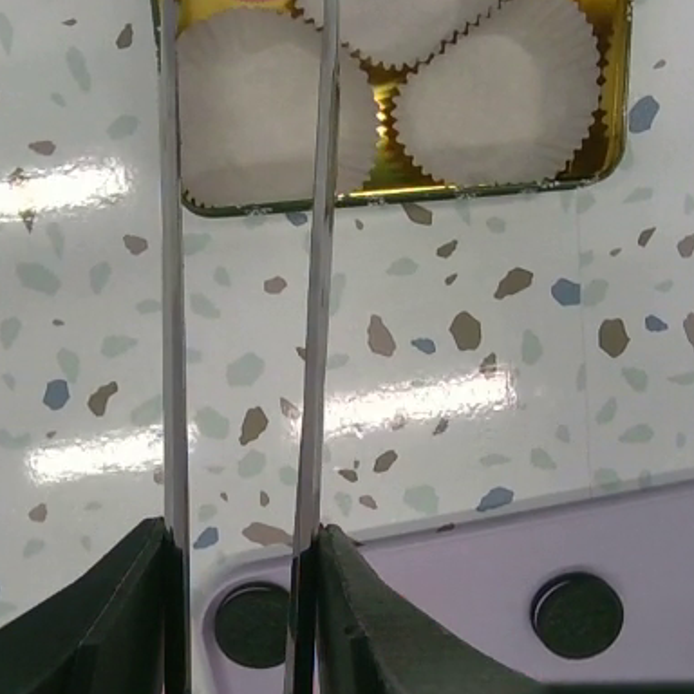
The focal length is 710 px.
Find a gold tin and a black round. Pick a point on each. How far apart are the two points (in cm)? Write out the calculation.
Gold tin: at (396, 179), depth ≈ 28.2 cm
Black round: at (577, 609), depth ≈ 36.2 cm
Gap in the image plane ≈ 22.2 cm
Depth gap = 36.2 - 28.2 = 8.0 cm
Distance = sqrt(gap in the image plane^2 + depth gap^2) = sqrt(22.2^2 + 8.0^2) = 23.6 cm
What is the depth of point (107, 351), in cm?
33.3
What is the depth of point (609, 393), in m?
0.343
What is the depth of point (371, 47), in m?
0.270
